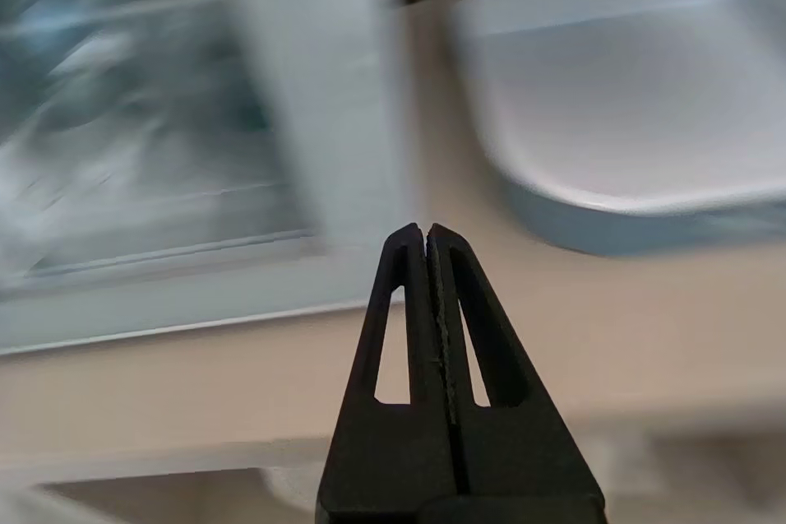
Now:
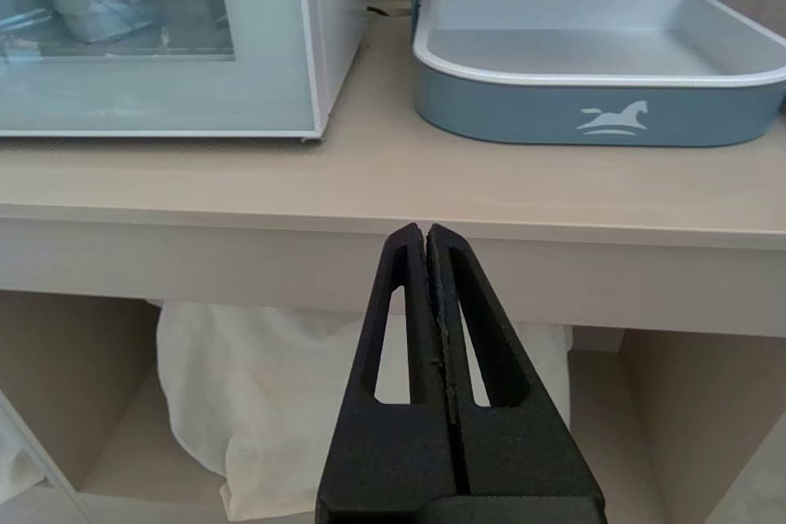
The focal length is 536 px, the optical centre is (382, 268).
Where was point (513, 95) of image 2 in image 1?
[623, 218]
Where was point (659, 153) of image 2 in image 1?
[778, 245]
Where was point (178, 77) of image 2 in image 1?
[254, 275]
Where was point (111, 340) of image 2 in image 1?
hidden
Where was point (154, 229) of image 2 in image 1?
[275, 445]
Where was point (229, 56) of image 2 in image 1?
[311, 251]
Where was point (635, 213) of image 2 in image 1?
[780, 359]
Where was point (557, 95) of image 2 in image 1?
[673, 213]
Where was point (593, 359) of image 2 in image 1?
hidden
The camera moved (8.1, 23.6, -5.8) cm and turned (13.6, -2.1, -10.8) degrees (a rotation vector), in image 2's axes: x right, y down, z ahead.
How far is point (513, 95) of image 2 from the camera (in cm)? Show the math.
Same point in image 1: (623, 218)
Lens distortion: small
Corrected for the turn = (623, 218) rotated by (-13.6, 2.1, 10.8) degrees = (644, 395)
Shift in y = 395 − 95 = 300 px
Pixels from centre = 395 − 268 = 127 px
Depth = (focal length × move down − pixels from centre × move ahead) ÷ shift = (536 × 23.6 − 127 × (-5.8)) ÷ 300 = (12649.6 − (-736.6)) ÷ 300 = 13386.2 ÷ 300 = 44.6 cm
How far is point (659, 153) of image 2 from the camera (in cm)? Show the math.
Same point in image 1: (778, 245)
Lens distortion: small
Corrected for the turn = (778, 245) rotated by (-13.6, 2.1, 10.8) degrees = (809, 457)
Shift in y = 457 − 153 = 304 px
Pixels from centre = 457 − 268 = 189 px
Depth = (focal length × move down − pixels from centre × move ahead) ÷ shift = (536 × 23.6 − 189 × (-5.8)) ÷ 304 = (12649.6 − (-1096.2)) ÷ 304 = 13745.8 ÷ 304 = 45.2 cm
